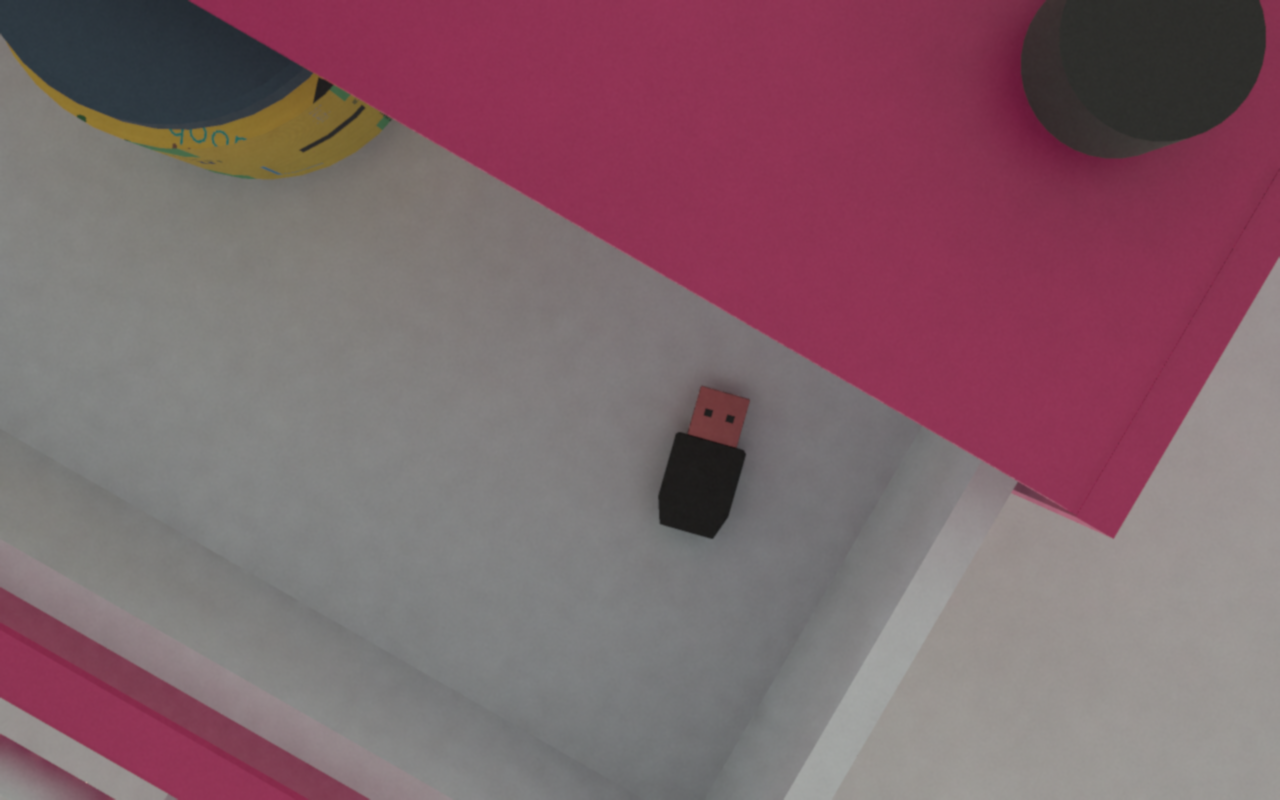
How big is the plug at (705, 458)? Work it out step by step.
True size ≈ 3.4 cm
Opposite edges: (685, 531), (725, 392)
Size in pixels = sqrt((725 - 685)^2 + (531 - 392)^2) = 145 px
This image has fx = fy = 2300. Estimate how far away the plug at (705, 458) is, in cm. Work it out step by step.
Distance = focal length * true size / size in pixels = 2300 * 3.4 / 145 = 53.9 cm
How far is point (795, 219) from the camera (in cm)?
40.5
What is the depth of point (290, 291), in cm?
54.3
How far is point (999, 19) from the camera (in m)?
0.40
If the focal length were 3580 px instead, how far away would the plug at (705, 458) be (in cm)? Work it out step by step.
Distance = focal length * true size / size in pixels = 3580 * 3.4 / 145 = 83.9 cm
